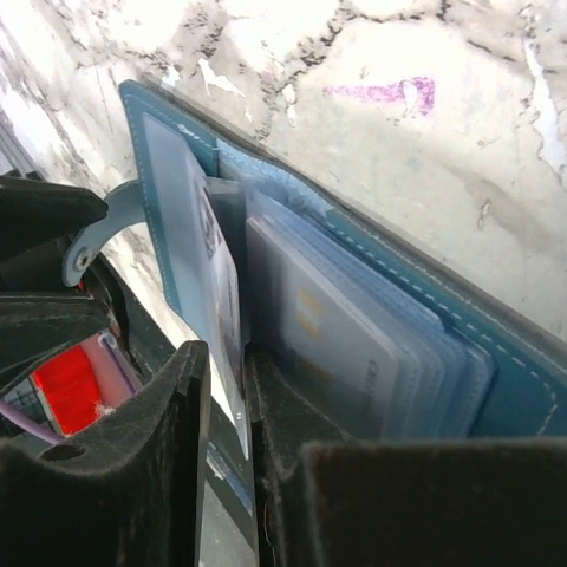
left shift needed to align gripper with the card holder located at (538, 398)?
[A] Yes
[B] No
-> B
